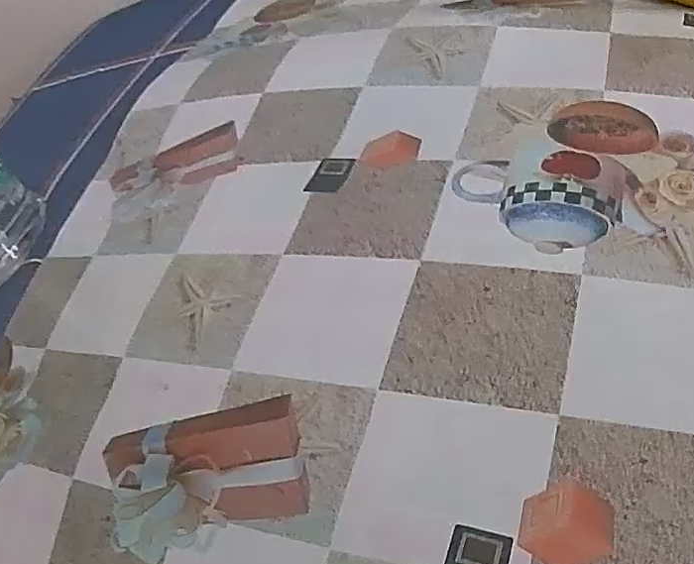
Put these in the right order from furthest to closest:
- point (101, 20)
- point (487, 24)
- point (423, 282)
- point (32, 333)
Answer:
1. point (101, 20)
2. point (487, 24)
3. point (32, 333)
4. point (423, 282)

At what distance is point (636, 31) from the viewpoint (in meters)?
0.309

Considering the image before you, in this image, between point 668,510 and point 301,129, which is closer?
point 668,510

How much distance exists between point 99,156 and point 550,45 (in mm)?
302

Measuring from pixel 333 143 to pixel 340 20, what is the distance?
143 millimetres

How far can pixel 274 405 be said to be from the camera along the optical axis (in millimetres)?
230

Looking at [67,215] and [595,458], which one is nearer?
[595,458]

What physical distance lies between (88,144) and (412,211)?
0.945 feet

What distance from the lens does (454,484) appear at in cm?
18.7

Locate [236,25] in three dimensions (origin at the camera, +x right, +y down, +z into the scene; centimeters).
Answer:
(-9.6, -21.3, 46.6)

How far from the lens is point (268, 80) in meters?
0.373

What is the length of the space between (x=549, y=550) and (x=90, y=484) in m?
0.190

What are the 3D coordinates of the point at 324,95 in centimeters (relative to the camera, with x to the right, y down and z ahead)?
(-1.6, -10.9, 34.5)

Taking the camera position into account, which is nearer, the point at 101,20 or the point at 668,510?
the point at 668,510

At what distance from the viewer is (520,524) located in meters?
0.171

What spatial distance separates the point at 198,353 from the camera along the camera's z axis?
259mm

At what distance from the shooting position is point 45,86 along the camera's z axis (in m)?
0.567

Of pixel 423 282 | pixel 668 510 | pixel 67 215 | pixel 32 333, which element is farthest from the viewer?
pixel 67 215

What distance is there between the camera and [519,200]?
0.254 meters

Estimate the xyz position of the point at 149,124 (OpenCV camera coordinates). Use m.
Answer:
(-0.136, -0.112, 0.394)

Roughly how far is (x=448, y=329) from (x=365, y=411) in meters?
0.044

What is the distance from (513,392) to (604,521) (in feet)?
0.182

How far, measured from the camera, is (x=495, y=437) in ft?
0.632
